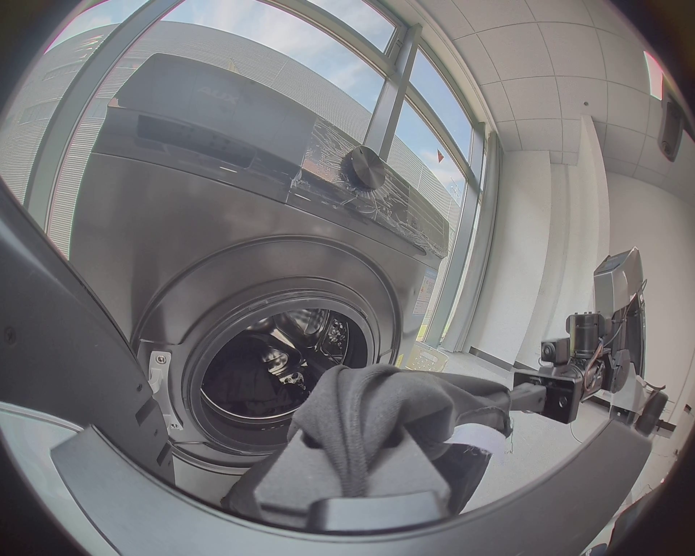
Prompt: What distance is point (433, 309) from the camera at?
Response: 191.7 centimeters

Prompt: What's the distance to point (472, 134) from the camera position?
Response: 174.4 centimeters

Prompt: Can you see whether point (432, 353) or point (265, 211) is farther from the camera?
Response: point (432, 353)

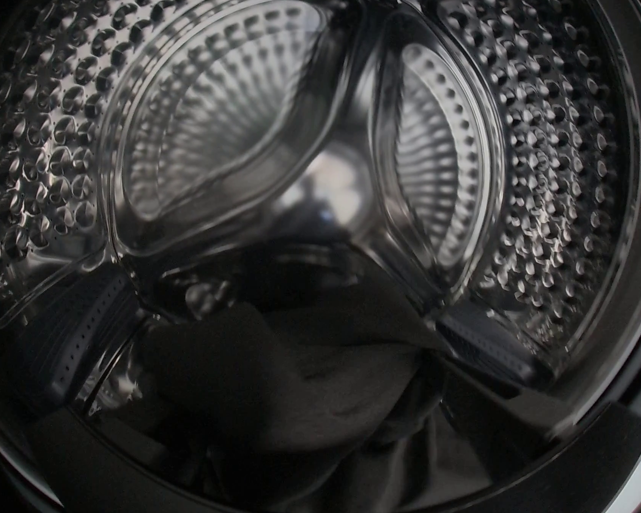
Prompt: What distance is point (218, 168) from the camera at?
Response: 15.2 centimeters

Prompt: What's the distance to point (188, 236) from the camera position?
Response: 17.6 centimeters

